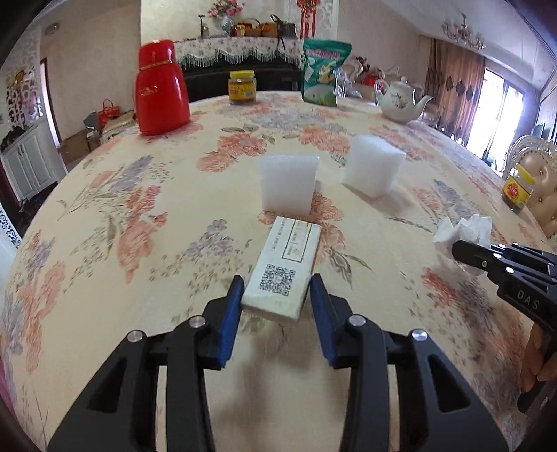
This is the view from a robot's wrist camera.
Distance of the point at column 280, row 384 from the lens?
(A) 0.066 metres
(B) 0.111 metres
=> B
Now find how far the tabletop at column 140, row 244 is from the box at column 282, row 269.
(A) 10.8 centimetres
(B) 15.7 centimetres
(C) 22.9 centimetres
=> B
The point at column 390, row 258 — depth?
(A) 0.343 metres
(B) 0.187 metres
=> B
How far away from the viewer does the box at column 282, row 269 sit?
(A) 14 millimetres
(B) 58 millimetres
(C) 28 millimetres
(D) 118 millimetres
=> D
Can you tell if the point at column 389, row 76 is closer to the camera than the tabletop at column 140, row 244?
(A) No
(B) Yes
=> A
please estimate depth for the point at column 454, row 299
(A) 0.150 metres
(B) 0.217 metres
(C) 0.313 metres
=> A
